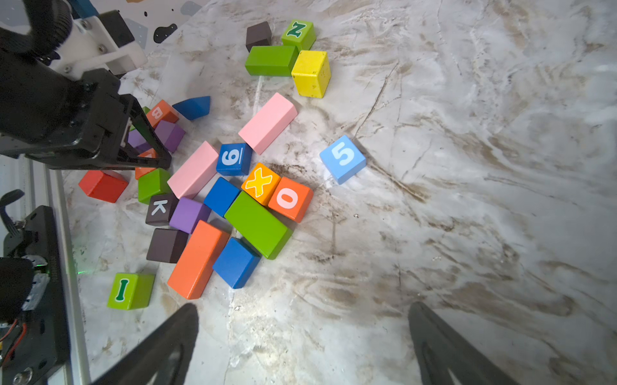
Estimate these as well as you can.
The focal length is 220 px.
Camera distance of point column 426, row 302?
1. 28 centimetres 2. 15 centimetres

2.

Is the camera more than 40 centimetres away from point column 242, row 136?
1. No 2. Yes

1.

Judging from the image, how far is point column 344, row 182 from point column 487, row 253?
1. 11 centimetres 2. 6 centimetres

1.

